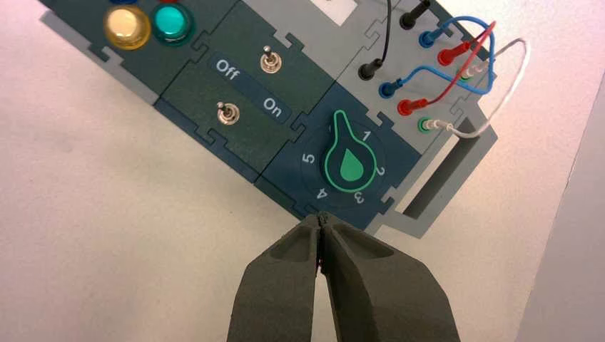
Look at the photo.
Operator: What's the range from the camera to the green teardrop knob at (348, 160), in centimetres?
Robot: 23.7 cm
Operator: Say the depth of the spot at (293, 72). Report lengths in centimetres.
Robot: 25.0 cm
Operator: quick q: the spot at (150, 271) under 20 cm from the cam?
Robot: No
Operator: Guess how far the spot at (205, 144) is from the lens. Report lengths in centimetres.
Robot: 24.6 cm
